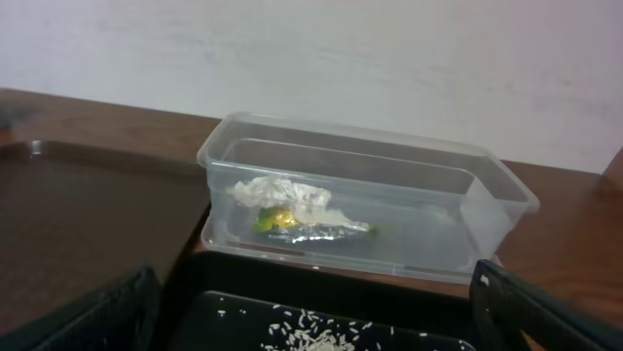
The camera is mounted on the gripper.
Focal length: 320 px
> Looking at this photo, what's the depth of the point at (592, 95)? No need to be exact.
About 54cm from the camera.
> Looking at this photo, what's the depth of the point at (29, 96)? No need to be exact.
About 60cm from the camera.
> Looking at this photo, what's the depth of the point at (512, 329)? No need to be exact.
About 7cm from the camera.
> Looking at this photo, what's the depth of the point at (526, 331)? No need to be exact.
About 7cm from the camera.
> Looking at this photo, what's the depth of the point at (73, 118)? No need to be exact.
About 54cm from the camera.
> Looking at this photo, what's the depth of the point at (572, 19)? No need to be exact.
About 49cm from the camera.
